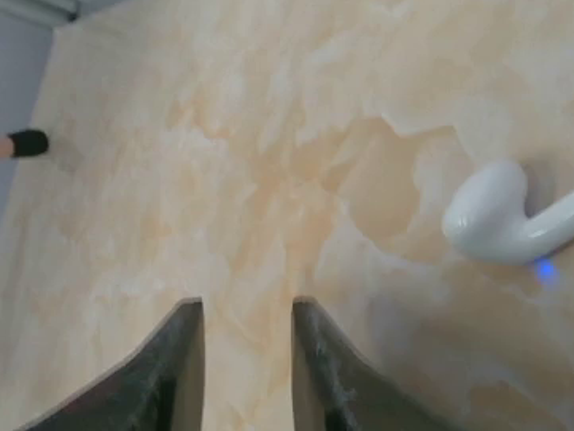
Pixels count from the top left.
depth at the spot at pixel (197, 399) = 0.13 metres
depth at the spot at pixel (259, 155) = 0.21 metres
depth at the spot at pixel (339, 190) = 0.17 metres
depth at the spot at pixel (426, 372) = 0.13 metres
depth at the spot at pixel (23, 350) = 0.40 metres
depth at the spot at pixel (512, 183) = 0.12 metres
